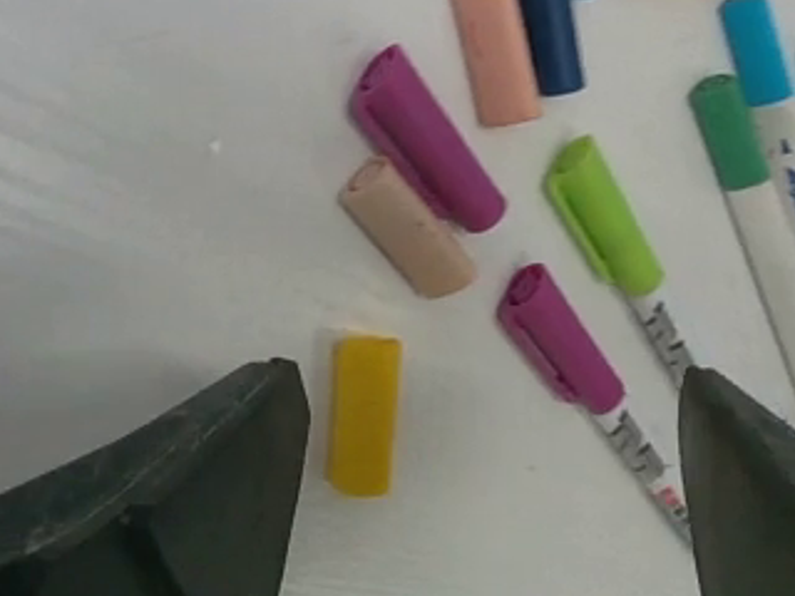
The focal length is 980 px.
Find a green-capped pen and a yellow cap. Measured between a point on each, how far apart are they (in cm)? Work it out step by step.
Green-capped pen: pixel (587, 197), depth ≈ 22.1 cm
Yellow cap: pixel (366, 383), depth ≈ 18.8 cm
Difference across the image ≈ 5.9 cm
Depth difference = 22.1 - 18.8 = 3.3 cm
Distance = √(difference across the image² + depth difference²) = √(5.9² + 3.3²) = 6.8 cm
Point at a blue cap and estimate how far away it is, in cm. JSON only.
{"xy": [746, 11], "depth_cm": 25.8}
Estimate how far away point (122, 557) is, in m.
0.087
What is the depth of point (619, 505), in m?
0.249
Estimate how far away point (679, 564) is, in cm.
26.6
